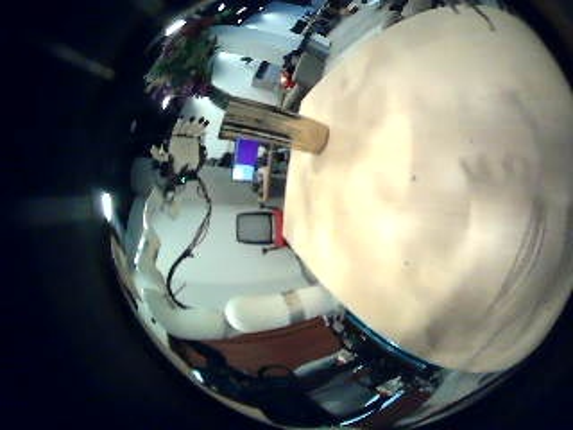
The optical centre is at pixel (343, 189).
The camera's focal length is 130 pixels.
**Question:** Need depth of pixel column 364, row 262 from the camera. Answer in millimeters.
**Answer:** About 233 mm.

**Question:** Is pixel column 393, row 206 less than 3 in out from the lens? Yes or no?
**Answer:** No

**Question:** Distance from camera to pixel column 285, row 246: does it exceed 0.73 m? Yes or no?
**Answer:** Yes

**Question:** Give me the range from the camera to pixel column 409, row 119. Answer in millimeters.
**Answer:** Somewhere near 190 mm.

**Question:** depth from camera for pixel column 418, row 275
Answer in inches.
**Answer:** Roughly 6.1 in.

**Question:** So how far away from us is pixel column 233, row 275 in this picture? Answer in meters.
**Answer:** Somewhere near 1.314 m.

